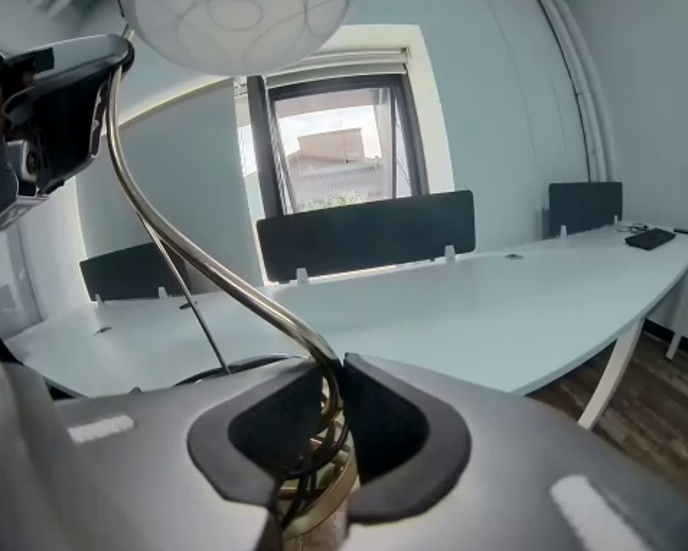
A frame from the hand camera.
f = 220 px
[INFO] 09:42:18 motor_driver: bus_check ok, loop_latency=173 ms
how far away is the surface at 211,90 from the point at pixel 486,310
1324 millimeters.

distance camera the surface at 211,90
691 millimeters.

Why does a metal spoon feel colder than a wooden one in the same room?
Metal conducts heat away from your hand faster than wood does.

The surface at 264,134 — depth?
854 millimeters.

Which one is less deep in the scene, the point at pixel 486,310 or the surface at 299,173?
The point at pixel 486,310.

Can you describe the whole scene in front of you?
A grey gripper with black-edged jaws is in the foreground, with a curved metal rod rising from it. Behind it are white desks with dark divider panels in a pale-walled room. A dark-framed window looks out on a building, and the floor on the right looks like dark wood.

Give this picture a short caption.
Gripper view of an empty office

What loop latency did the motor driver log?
173 ms

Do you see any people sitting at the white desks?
No, nobody is sitting at the desks.

